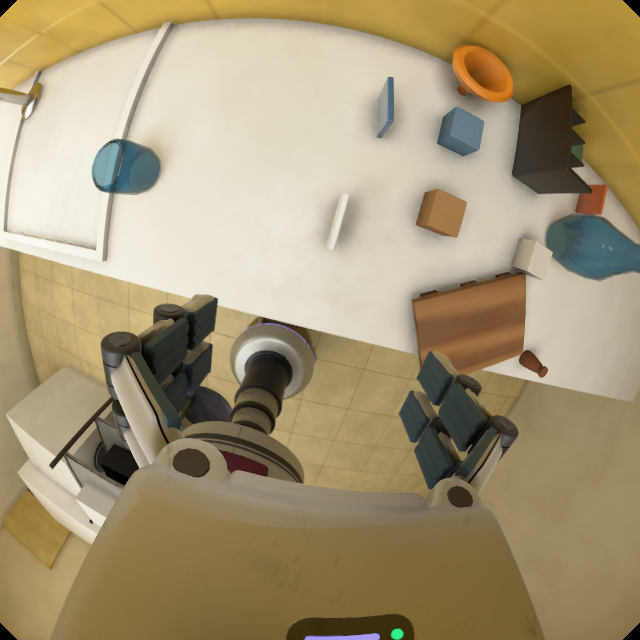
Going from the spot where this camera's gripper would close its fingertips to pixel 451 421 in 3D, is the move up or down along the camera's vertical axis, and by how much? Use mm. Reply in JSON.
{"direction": "down", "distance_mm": 22}

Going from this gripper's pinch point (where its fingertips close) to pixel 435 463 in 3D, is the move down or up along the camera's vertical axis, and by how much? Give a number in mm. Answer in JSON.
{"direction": "down", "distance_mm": 44}

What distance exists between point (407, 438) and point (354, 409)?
19.90 inches

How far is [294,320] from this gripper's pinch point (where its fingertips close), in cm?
27.4

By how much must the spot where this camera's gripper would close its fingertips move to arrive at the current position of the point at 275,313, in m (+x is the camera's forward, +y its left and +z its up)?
(0.267, 0.068, 0.034)

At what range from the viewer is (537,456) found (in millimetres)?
1207

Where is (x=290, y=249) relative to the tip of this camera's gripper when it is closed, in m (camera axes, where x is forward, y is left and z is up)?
(0.232, 0.042, 0.128)

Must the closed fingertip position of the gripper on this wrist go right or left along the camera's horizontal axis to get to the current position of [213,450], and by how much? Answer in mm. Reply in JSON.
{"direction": "left", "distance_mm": 21}

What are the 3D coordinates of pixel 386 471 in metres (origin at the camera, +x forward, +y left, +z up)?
(1.823, -0.526, -1.199)

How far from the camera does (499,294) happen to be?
1.202 ft

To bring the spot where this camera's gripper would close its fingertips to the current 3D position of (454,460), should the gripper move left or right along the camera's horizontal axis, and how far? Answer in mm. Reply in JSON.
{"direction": "right", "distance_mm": 65}

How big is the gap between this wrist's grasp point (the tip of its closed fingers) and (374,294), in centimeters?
27.7

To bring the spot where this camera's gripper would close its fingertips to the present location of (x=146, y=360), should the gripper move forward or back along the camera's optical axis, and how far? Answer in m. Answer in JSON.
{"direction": "back", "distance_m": 0.069}

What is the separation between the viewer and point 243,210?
35.8 cm

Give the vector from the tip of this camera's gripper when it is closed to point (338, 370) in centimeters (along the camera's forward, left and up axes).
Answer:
(134.4, -10.7, -26.3)

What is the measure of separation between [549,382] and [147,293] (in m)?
1.83

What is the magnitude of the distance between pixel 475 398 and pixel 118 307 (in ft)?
6.10

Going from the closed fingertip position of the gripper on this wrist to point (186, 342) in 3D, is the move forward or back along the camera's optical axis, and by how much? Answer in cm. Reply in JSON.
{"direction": "back", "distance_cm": 4.4}

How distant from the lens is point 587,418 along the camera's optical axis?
922 mm

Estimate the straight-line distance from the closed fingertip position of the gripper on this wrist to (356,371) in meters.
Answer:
1.39
